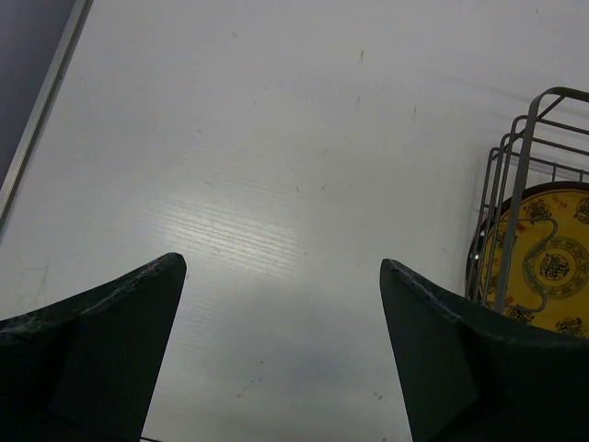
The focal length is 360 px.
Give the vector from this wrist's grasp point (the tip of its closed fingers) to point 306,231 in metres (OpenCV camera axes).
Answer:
(0.018, -0.009, 0.216)

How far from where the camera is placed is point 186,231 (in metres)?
0.357

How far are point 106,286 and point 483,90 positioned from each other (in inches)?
17.21

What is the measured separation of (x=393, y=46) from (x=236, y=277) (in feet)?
1.007

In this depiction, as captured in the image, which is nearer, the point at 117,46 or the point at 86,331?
the point at 86,331

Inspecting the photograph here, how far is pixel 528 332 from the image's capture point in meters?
0.072

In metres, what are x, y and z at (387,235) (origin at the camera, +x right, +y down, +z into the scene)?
(0.096, 0.011, 0.372)

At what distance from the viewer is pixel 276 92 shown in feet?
1.262

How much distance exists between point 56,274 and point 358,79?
366 millimetres

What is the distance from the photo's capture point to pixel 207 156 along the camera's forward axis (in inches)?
14.53

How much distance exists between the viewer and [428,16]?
1.355ft

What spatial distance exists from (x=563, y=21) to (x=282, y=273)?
44.5 centimetres

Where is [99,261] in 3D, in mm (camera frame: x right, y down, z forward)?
(-188, 35, 346)

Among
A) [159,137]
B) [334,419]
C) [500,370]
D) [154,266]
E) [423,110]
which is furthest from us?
[423,110]

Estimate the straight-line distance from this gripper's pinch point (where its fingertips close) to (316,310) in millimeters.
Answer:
218

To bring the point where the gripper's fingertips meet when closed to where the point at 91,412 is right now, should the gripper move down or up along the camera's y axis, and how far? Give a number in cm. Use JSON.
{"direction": "down", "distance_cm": 2.8}

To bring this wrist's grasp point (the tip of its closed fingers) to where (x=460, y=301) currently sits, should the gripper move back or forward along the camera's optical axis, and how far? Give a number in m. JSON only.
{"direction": "back", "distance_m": 0.054}

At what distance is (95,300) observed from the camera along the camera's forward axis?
0.093m

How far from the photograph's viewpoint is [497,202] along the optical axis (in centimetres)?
38.2

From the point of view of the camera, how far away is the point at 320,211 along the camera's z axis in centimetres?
37.0

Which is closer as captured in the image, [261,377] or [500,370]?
[500,370]

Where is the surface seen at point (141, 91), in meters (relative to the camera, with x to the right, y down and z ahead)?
(-0.160, -0.138, 0.374)

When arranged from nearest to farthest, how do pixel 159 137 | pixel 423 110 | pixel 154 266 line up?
pixel 154 266 < pixel 159 137 < pixel 423 110

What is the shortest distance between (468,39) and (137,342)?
46.5 centimetres

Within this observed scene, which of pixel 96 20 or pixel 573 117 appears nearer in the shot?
pixel 96 20

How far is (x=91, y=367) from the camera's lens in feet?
0.277

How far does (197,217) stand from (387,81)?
253mm
